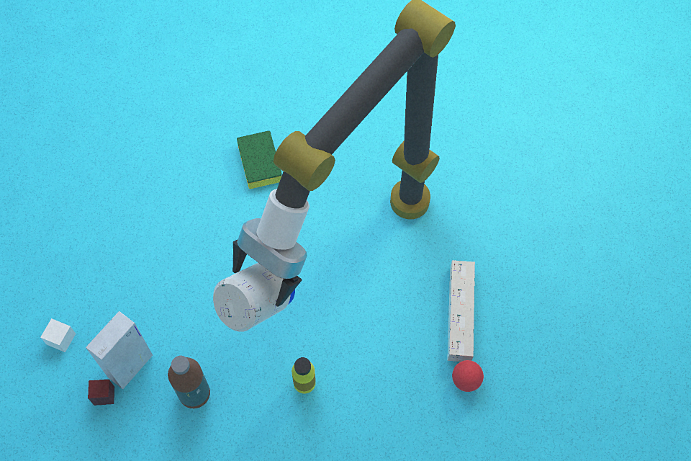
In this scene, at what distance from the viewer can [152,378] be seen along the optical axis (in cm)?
175.7

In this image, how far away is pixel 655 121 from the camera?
201.9 centimetres

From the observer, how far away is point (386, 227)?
74.86 inches

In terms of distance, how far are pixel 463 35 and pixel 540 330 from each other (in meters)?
0.72

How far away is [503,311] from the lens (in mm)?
1821

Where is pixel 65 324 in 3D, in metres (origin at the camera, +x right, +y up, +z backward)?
(-0.534, -0.179, -1.760)

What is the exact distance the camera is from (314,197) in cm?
193.1

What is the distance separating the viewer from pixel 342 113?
1.35 m

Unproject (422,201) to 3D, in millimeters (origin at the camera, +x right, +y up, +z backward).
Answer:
(158, 60, -1889)

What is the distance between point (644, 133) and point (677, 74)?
184 mm

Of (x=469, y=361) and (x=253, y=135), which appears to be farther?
(x=253, y=135)

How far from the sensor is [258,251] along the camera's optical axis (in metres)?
1.43

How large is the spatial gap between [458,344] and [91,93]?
977 millimetres

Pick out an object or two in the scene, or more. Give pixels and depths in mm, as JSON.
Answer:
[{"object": "bottle", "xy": [304, 375], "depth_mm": 1667}]

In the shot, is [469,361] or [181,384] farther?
[469,361]

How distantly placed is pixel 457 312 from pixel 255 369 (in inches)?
15.81

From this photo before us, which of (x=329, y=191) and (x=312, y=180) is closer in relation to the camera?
(x=312, y=180)

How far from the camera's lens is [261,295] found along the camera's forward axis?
1449 mm
